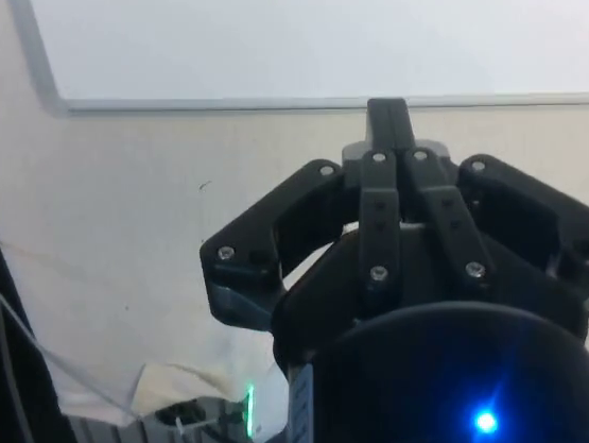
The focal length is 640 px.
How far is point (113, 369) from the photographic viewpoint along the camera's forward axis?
0.830 m

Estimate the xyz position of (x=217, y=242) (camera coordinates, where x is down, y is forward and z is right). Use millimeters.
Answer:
(5, 160, -19)

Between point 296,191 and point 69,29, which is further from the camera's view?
point 69,29

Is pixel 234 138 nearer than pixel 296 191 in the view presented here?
No

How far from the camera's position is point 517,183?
6.66 inches

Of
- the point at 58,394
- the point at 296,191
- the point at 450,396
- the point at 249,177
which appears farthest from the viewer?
the point at 58,394

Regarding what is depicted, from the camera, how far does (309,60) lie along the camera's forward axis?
0.539 metres

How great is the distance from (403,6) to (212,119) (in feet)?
0.626

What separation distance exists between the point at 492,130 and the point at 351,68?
0.473ft

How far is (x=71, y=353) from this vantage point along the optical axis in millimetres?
808

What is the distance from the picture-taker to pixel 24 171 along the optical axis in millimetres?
621

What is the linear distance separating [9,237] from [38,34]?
0.790ft

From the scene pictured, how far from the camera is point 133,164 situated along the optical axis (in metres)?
0.614

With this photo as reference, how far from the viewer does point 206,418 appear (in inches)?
35.64

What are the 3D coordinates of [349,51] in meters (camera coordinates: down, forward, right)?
(-0.140, 0.533, 0.046)

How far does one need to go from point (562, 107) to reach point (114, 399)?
661 mm

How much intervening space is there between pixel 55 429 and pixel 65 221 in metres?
0.407

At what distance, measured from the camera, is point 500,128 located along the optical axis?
1.901 feet

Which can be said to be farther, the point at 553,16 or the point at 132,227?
the point at 132,227

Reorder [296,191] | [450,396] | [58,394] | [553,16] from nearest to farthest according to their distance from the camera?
[450,396]
[296,191]
[553,16]
[58,394]

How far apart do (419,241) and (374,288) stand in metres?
0.020

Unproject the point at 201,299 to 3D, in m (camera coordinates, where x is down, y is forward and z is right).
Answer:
(0.088, 0.737, -0.106)

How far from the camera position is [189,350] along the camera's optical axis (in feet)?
2.625
